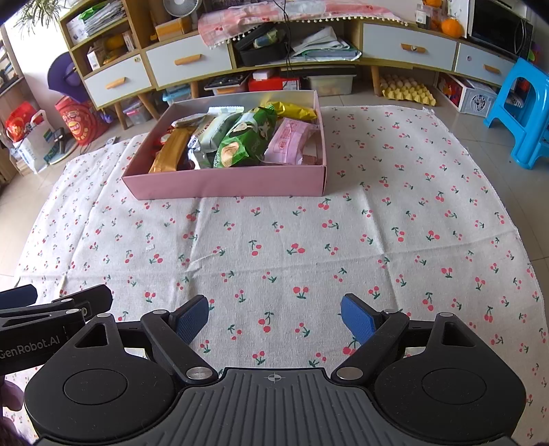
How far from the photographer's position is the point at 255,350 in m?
0.198

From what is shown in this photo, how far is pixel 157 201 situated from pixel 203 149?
0.296 ft

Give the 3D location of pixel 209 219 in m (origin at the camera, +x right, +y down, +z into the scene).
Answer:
(-0.074, -0.020, 0.282)

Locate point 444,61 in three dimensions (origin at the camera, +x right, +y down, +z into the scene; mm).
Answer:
(767, -794, 763)

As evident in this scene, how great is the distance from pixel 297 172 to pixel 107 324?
0.226 meters

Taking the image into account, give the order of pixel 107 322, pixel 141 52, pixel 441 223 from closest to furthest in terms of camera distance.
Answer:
pixel 107 322, pixel 441 223, pixel 141 52

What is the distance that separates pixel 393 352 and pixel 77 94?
1576 millimetres

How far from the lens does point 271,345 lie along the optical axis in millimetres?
200

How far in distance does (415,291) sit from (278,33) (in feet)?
3.383

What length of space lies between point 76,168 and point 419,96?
1.347 meters

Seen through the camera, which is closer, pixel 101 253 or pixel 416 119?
pixel 101 253

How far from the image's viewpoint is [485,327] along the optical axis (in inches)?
6.83

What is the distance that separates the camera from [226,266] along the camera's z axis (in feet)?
0.810

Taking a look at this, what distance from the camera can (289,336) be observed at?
203mm

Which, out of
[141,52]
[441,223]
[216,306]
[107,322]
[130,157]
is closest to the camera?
[107,322]

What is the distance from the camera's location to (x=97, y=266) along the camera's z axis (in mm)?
261

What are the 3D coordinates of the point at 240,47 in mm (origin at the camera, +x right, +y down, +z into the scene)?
(-140, -757, 813)

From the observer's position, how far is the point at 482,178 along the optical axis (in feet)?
0.856

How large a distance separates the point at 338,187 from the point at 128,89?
118.6 centimetres

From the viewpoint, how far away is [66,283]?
0.825ft

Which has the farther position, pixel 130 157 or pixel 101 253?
pixel 130 157

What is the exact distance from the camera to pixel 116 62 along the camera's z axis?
2.599 feet

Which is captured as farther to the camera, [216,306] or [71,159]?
[71,159]
